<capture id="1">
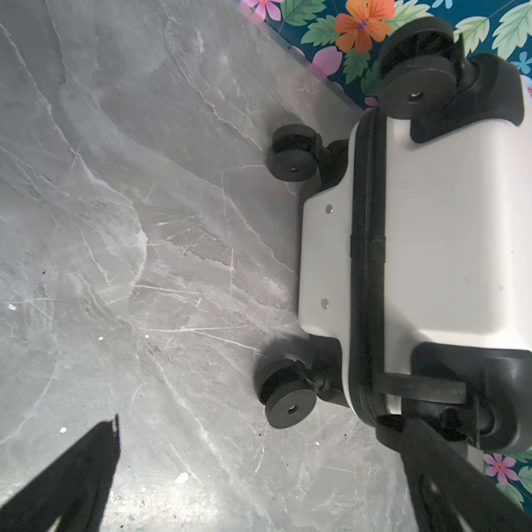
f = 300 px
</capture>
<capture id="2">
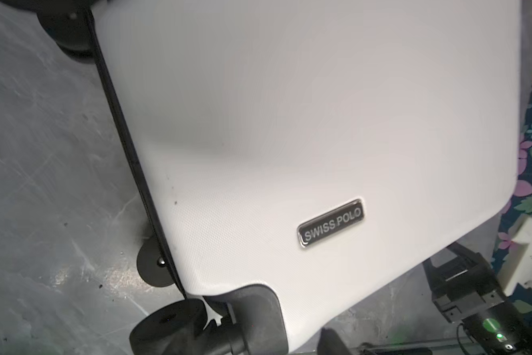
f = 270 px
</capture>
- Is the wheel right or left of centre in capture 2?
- left
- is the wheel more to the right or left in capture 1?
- right
